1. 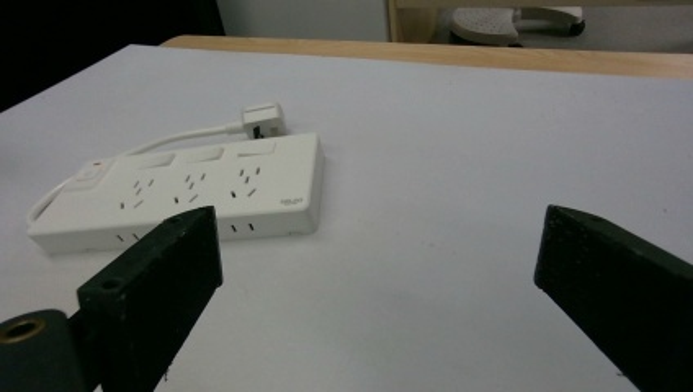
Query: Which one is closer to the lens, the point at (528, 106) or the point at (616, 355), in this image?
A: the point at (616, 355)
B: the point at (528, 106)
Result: A
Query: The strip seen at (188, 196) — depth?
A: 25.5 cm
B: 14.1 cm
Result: A
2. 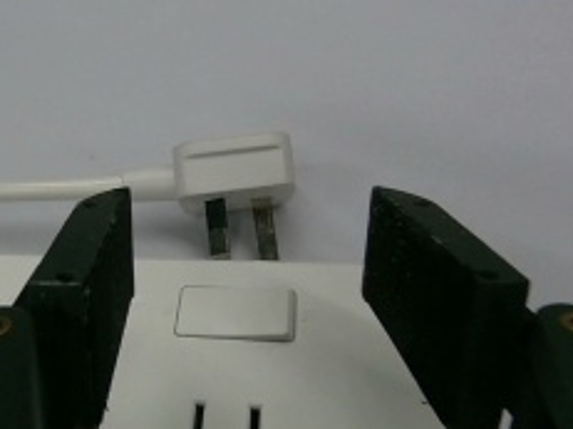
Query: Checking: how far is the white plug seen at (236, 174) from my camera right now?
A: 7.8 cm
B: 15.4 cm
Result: B
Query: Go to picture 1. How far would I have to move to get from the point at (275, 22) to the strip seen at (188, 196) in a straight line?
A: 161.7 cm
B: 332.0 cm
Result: A
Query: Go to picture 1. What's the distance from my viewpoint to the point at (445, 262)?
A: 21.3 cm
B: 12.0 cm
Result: A
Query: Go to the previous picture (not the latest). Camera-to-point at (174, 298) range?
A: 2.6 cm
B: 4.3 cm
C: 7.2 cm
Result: C
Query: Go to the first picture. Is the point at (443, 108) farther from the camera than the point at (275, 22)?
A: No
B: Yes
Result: A
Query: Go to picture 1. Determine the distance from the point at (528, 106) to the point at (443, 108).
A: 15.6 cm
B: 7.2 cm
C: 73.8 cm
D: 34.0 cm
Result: B
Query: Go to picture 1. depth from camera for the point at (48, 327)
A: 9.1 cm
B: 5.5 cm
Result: B
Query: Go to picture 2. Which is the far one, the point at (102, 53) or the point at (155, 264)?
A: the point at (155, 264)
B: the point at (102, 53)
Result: B
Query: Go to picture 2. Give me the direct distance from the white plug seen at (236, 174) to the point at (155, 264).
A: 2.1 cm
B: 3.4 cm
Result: B
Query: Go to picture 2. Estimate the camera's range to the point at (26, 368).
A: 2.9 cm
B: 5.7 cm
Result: B
